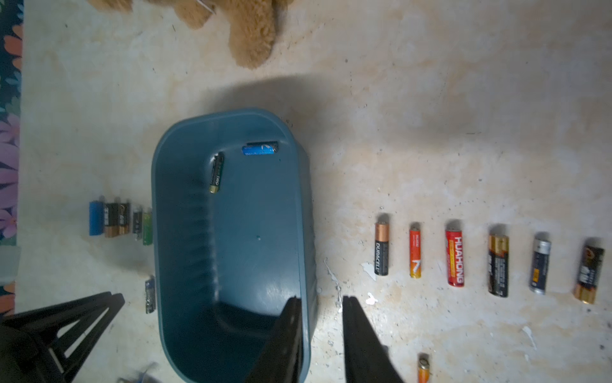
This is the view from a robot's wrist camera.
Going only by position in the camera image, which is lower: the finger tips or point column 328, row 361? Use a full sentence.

In the camera image, point column 328, row 361 appears lower than the finger tips.

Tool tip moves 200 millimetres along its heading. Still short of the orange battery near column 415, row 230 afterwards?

No

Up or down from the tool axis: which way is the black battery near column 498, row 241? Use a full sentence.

In gripper coordinates, the vertical direction toward the black battery near column 498, row 241 is down.

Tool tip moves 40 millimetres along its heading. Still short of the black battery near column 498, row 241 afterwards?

Yes

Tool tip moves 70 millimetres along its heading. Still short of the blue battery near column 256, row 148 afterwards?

Yes

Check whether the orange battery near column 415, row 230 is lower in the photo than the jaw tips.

No.

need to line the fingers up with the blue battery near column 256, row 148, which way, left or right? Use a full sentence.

Compared with the jaws, the blue battery near column 256, row 148 is off to the left.

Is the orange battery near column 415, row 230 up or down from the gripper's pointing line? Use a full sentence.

In the tool frame, the vertical direction toward the orange battery near column 415, row 230 is down.

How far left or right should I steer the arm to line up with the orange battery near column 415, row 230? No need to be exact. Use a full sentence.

The horizontal offset in the image from the tool tip to the orange battery near column 415, row 230 is 0.09 metres to the right.

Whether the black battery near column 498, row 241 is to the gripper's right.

Yes

